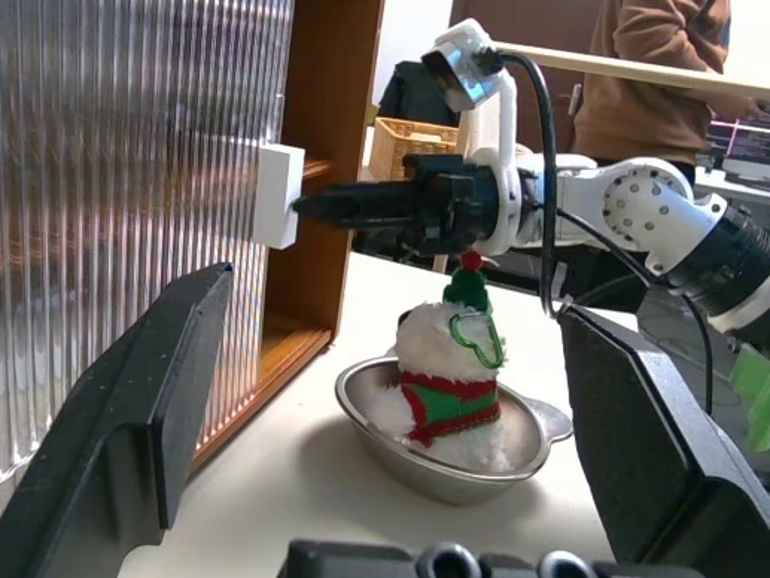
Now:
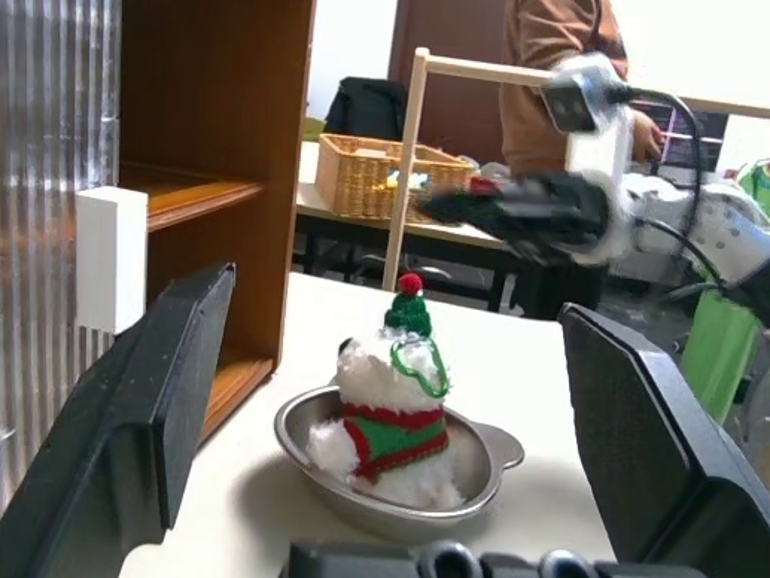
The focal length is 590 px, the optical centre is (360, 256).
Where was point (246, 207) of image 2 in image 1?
[313, 184]
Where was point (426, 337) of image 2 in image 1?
[483, 312]
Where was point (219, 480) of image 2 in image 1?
[283, 436]
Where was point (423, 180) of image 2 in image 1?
hidden
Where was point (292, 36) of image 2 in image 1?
[363, 21]
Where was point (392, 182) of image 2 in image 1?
hidden
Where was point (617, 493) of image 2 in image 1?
on the gripper
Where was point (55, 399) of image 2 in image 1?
hidden
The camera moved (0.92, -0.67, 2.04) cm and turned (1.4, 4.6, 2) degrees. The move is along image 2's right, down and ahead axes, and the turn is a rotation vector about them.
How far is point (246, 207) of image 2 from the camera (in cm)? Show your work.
In image 1: (313, 184)
Lens distortion: small
Without the rotation = (313, 184) rotated by (-1.4, -4.6, -2) degrees = (263, 200)
Parallax in x = 263 - 246 = 17 px
Pixels from centre = 263 - 360 = -97 px
Depth = (focal length * move right - pixels from centre * move ahead) / parallax = (590 * 0.92 - (-97) * 2.04) / 17 = (542.8 - (-197.88)) / 17 = 740.68 / 17 = 43.6 cm
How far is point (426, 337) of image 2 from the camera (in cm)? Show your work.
In image 1: (483, 312)
Lens distortion: small
Without the rotation = (483, 312) rotated by (-1.4, -4.6, -2) degrees = (437, 322)
Parallax in y = 322 - 337 = -15 px
Pixels from centre = 322 - 256 = 66 px
Depth = (focal length * move down - pixels from centre * move ahead) / parallax = (590 * (-0.67) - 66 * 2.04) / (-15) = (-395.3 - 134.64) / (-15) = -529.94 / (-15) = 35.3 cm
